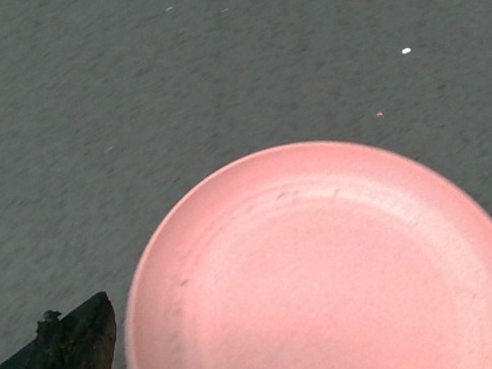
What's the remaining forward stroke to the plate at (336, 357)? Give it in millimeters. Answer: Approximately 141 mm.
